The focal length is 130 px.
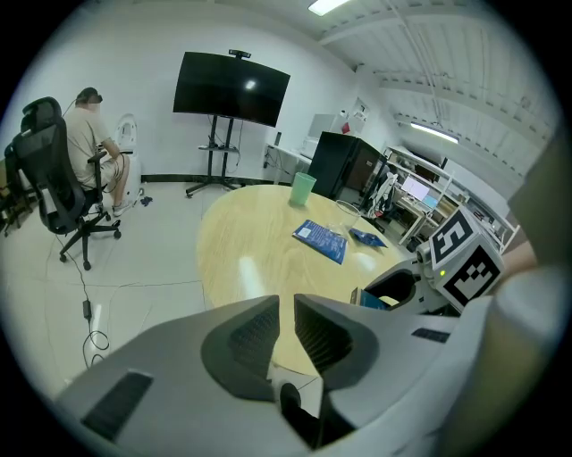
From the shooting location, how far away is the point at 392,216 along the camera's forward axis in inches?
114.86

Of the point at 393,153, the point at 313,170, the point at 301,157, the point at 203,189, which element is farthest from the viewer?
the point at 393,153

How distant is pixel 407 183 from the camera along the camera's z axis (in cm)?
377.7

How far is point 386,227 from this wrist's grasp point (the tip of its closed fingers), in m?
5.148

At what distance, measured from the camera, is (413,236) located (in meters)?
3.199

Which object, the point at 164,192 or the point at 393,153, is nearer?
the point at 164,192

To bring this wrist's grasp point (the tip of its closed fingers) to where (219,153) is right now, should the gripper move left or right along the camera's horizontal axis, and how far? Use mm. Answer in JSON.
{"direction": "left", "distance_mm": 1434}

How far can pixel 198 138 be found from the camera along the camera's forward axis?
2058 millimetres

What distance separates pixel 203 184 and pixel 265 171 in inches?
59.18

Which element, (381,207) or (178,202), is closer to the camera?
(178,202)

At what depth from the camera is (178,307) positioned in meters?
0.792

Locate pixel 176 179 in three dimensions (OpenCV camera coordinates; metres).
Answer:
(-2.338, -0.990, 2.270)

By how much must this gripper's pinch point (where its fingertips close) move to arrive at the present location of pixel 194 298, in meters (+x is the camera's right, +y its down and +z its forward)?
(-0.779, 0.531, 0.793)

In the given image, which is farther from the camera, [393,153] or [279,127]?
[393,153]

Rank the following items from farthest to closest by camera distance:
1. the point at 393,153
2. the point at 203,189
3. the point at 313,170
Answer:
the point at 393,153
the point at 203,189
the point at 313,170

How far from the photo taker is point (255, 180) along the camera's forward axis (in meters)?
3.190

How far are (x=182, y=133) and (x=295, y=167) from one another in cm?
265.7

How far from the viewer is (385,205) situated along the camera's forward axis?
269.3 centimetres

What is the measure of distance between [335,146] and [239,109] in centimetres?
172.1

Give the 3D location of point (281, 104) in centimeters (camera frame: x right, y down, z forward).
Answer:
(-13.1, -204.8, 181.0)

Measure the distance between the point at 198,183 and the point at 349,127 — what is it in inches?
140.11

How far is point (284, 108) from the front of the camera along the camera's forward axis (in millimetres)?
2411

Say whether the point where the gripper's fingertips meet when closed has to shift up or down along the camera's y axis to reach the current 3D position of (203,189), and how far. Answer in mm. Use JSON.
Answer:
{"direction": "up", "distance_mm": 790}

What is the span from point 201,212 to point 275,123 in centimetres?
191.0

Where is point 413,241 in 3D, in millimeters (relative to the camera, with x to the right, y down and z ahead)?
(3629, 416, 3141)

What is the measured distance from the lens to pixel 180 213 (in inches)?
65.42

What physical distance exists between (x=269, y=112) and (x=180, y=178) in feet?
7.103
